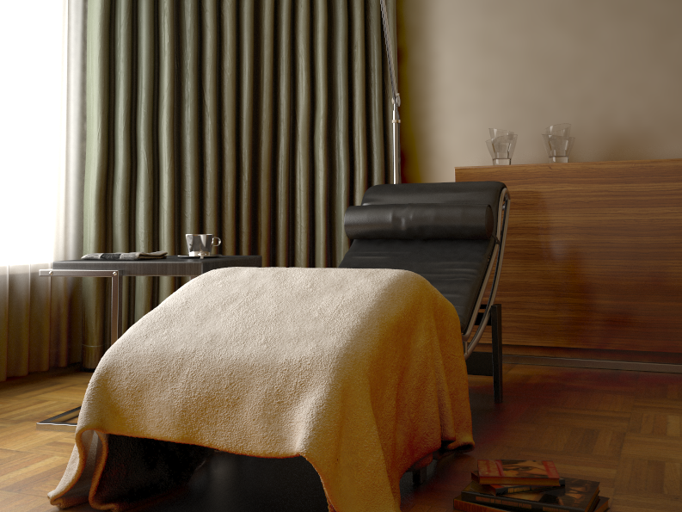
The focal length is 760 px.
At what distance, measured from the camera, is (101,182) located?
3362mm

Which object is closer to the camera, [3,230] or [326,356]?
[326,356]

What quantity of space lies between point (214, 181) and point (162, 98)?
45 cm

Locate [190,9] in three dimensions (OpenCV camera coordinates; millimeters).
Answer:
(-698, -1140, 3449)

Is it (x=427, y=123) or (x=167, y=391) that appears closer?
(x=167, y=391)

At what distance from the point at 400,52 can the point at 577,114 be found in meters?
1.02

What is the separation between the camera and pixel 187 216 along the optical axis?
11.4 ft

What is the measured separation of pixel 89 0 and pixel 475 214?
6.55 ft

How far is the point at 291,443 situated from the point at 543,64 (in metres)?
2.86

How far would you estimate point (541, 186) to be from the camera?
3364 mm

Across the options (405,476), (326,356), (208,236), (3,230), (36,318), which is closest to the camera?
(326,356)

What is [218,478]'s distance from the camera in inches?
77.6

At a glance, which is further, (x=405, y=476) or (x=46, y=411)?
(x=46, y=411)

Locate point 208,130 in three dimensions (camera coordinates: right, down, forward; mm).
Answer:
(-615, -583, 3512)

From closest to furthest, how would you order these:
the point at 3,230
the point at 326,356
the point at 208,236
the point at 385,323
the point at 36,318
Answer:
the point at 326,356
the point at 385,323
the point at 208,236
the point at 3,230
the point at 36,318

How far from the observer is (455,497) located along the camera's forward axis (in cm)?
173

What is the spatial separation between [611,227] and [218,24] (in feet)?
6.74

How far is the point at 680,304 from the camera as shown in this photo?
10.4 feet

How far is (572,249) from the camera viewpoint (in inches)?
131

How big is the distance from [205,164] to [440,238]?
1.27m

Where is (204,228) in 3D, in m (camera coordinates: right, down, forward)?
(-0.63, -0.13, 3.53)

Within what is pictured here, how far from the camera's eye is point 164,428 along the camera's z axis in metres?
1.62

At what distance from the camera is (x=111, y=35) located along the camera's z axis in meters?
3.41
